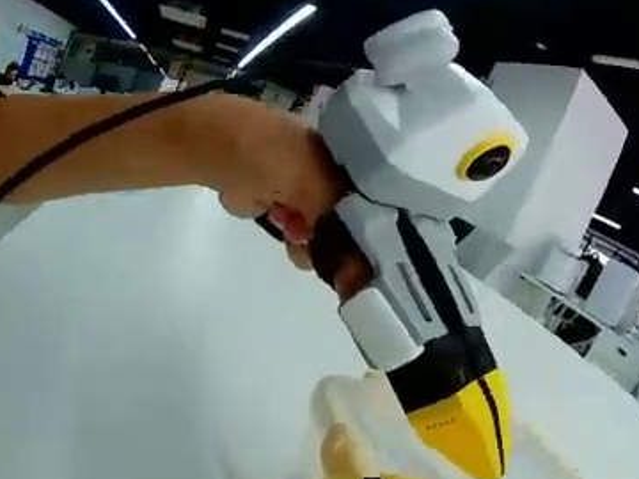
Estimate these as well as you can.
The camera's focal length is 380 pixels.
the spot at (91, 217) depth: 0.48m
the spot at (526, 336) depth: 0.73m
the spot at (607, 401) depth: 0.51m
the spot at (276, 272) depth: 0.54m
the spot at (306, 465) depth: 0.21m
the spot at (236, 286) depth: 0.44m
